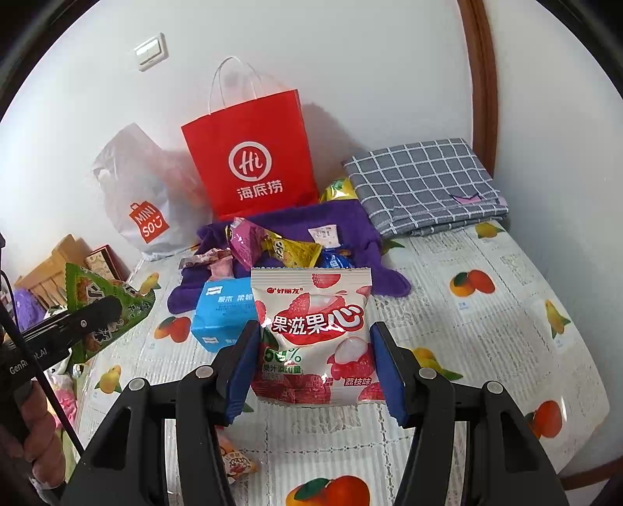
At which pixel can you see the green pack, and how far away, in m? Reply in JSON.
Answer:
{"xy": [134, 305], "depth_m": 0.145}

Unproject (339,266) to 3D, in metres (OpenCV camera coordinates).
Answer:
(0.034, 0.002, 0.352)

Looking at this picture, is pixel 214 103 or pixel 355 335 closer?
pixel 355 335

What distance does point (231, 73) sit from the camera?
37.5 centimetres

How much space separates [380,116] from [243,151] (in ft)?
1.06

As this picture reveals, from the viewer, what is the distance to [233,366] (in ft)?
0.26

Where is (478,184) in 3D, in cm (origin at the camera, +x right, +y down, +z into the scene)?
(37.4, -18.6, 43.8)

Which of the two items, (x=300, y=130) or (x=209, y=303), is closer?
(x=209, y=303)

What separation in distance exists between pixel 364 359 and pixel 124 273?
1.00 m

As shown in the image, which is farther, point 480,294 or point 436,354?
point 480,294

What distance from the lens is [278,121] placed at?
365 millimetres

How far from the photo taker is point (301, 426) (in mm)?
212

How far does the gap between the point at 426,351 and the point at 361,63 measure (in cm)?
56.3

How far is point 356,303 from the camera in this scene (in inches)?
4.62

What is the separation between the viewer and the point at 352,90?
0.43m

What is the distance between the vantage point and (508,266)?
310 millimetres

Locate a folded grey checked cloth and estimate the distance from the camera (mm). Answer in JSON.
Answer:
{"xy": [424, 187], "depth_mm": 448}

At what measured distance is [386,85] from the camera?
41.7cm

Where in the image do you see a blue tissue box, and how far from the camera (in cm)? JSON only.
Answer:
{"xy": [224, 315], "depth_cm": 27.2}

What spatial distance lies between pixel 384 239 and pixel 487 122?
0.46 metres
